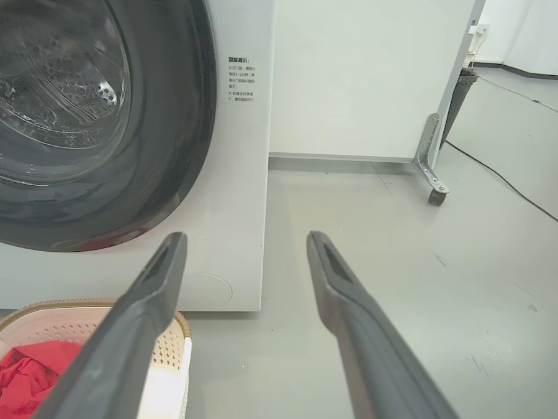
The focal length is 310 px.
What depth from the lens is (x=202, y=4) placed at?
29.8cm

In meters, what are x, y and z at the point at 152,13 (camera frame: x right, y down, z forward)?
(-0.121, -0.187, 0.295)

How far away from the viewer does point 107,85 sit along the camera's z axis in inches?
15.02

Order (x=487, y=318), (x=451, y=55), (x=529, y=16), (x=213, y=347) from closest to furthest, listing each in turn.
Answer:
(x=213, y=347), (x=487, y=318), (x=451, y=55), (x=529, y=16)

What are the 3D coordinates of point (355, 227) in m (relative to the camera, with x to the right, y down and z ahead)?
(0.219, 0.052, 0.896)

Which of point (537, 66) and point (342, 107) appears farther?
point (537, 66)

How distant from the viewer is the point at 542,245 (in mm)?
861

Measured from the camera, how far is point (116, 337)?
6.4 cm

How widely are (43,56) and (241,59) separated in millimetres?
253

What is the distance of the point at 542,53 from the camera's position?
2.684 meters

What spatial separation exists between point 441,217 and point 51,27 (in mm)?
1005

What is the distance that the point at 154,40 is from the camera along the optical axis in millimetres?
309

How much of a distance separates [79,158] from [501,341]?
2.628 ft

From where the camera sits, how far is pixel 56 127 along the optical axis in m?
0.406

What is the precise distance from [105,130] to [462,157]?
4.561ft

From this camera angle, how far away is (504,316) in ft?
2.135

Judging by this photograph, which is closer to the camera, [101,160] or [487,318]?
[101,160]

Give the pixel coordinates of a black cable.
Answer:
(530, 204)
